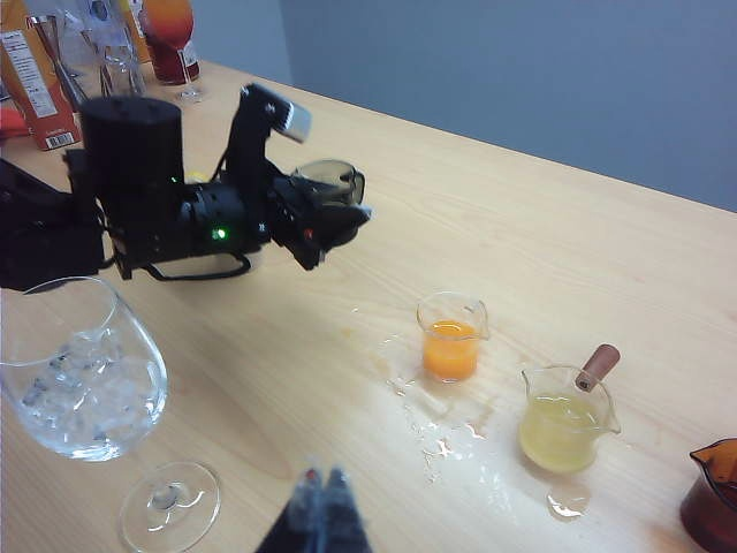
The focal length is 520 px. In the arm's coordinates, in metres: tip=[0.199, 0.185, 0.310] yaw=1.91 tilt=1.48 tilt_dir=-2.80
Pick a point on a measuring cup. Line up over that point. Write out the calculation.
Measuring cup: at (567, 417)
Going straight down, the gripper lands: below the picture
Error right in the picture ≈ 0.147 m
Error up in the picture ≈ 0.214 m
Picture right, in the arm's axes = (cos(yaw), sin(yaw)) = (cos(1.91), sin(1.91)) = (-0.333, 0.943)
Picture up, in the arm's axes = (-sin(yaw), cos(yaw)) = (-0.943, -0.333)
Move = error right × picture right + error up × picture up = 0.147 × (-0.333, 0.943) + 0.214 × (-0.943, -0.333) = (-0.251, 0.067) m
Target = tip + move = (0.199, 0.185) + (-0.251, 0.067) = (-0.052, 0.252) m
Distance to move = √((-0.251)² + 0.067²) = 0.260 m
Lined up before moving (within 0.02 m)? 0.260 ≥ 0.02, so no
